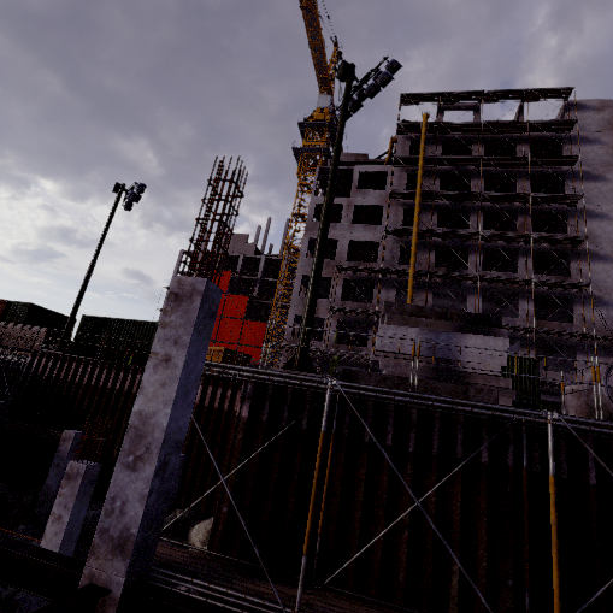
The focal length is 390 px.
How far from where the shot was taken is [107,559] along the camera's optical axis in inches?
202

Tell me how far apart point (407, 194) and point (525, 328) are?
50.9ft

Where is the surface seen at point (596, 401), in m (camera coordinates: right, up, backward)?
(6.34, -2.05, -8.61)

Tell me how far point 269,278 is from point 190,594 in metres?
58.5

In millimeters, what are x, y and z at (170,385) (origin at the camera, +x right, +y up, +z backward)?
(-1971, -1124, -5657)

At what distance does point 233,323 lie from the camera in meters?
61.3

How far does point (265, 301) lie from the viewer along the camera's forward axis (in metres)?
63.8

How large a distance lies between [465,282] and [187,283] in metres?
31.4

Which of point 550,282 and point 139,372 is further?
point 550,282

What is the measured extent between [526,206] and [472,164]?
635 centimetres

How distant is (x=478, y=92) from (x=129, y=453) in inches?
1743

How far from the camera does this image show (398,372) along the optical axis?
12.5 metres

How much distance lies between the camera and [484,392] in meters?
10.1

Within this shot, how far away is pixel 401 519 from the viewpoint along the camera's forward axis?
8.52 meters

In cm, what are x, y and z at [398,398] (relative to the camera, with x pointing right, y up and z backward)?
(177, -175, -764)

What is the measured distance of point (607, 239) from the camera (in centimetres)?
3213

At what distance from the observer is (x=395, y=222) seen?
36588mm

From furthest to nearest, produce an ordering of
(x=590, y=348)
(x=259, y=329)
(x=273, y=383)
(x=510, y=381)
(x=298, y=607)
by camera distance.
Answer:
(x=259, y=329) > (x=590, y=348) > (x=510, y=381) > (x=273, y=383) > (x=298, y=607)

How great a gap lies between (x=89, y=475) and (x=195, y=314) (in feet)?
26.6

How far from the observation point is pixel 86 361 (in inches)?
812

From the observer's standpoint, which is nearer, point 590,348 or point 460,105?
point 590,348

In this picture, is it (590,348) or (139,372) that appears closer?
(139,372)

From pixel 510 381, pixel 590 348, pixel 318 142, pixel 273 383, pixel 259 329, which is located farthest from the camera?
pixel 259 329
